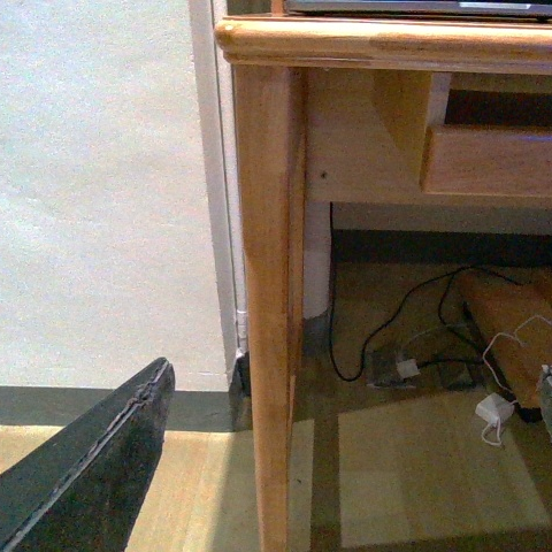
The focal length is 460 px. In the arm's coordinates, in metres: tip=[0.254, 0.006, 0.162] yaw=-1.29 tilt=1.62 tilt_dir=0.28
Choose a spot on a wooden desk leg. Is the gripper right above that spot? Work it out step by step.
Wooden desk leg: pixel (270, 109)
Where the gripper would land: below the picture
Error right in the picture ≈ -0.040 m
Error up in the picture ≈ 0.256 m
Picture right, in the arm's axes = (cos(yaw), sin(yaw)) = (cos(-1.29), sin(-1.29)) = (0.277, -0.961)
Picture up, in the arm's axes = (-sin(yaw), cos(yaw)) = (0.961, 0.277)
Move = error right × picture right + error up × picture up = -0.040 × (0.277, -0.961) + 0.256 × (0.961, 0.277) = (0.235, 0.109) m
Goal = tip + move = (0.254, 0.006) + (0.235, 0.109) = (0.489, 0.115) m
Length of the move = √(0.235² + 0.109²) = 0.259 m
Lined up (within 0.02 m)? 0.259 ≥ 0.02, so no
